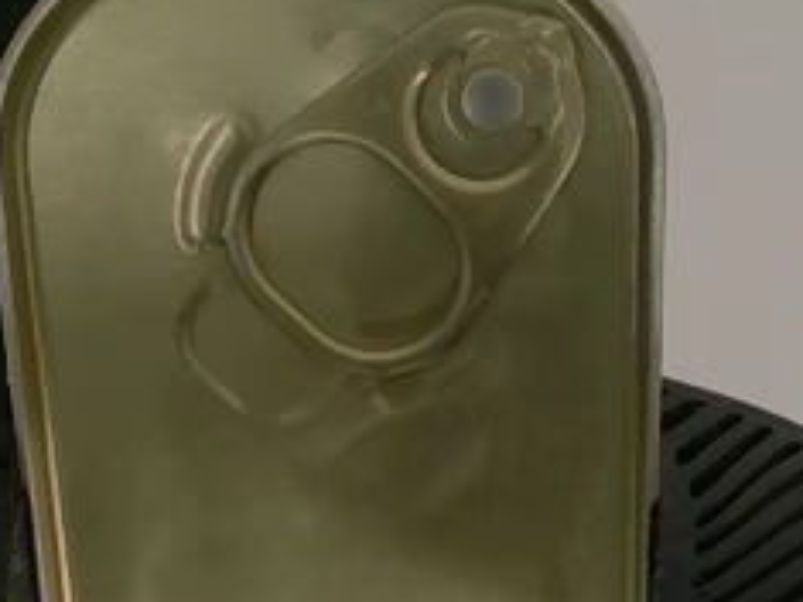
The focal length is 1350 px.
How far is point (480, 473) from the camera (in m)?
0.11
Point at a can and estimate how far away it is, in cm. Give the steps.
Location: (326, 182)
Edge pixels: (25, 466), (650, 466)
Apparent size = 650 - 25 = 625 px
Real size ≈ 4.9 cm
Distance from the camera = focal length * real size / apparent size = 1350 * 4.9 / 625 = 10.6 cm
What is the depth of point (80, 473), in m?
0.11
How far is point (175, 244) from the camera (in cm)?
10.3
